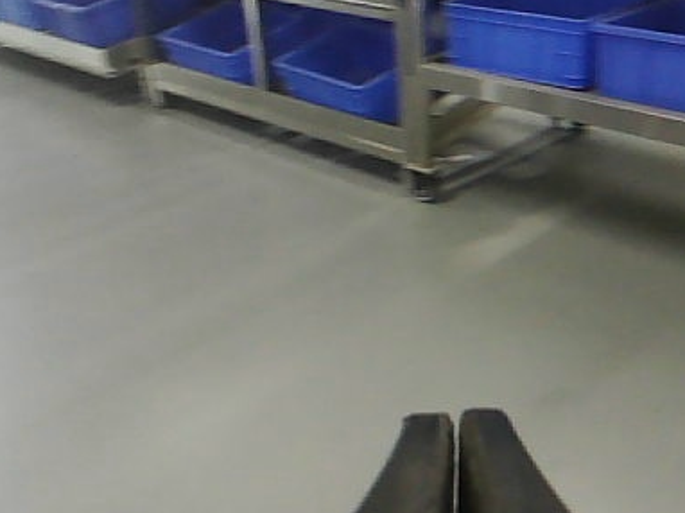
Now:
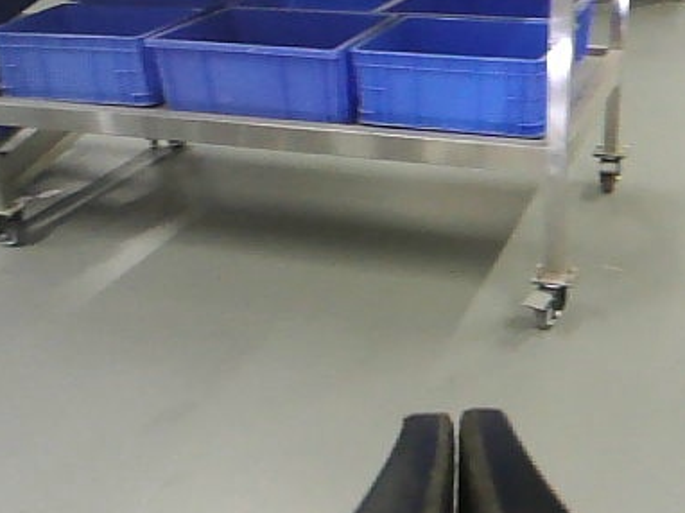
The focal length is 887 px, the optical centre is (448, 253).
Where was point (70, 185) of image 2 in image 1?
[479, 153]
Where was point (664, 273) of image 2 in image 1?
out of view
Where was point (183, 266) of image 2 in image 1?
[577, 250]
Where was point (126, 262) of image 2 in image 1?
[523, 236]
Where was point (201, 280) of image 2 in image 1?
[594, 268]
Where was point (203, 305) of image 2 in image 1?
[594, 294]
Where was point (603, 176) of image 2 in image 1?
out of view
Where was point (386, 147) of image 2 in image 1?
out of view
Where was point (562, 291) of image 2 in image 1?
out of view
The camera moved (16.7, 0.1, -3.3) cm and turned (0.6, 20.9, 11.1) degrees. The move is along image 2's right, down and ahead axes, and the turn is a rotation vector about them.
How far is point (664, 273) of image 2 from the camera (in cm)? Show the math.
In image 1: out of view, so can't triangulate
Depth ~ 204.4 cm
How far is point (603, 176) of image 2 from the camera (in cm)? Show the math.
In image 1: out of view, so can't triangulate
Depth ~ 247.1 cm
